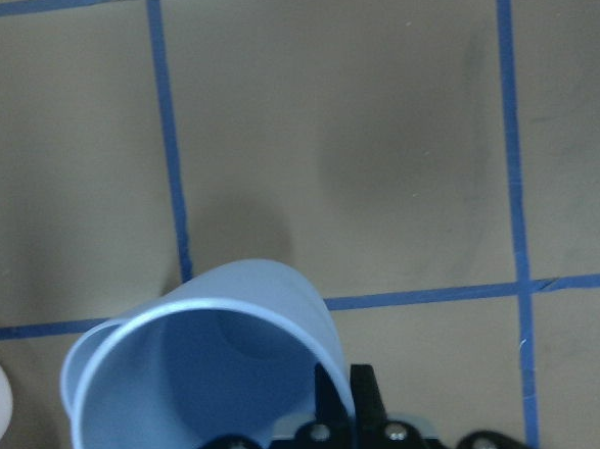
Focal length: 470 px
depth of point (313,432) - 0.113 m
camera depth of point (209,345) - 0.235 m
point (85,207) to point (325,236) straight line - 0.175 m
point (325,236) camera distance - 0.338 m
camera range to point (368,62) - 0.324 m
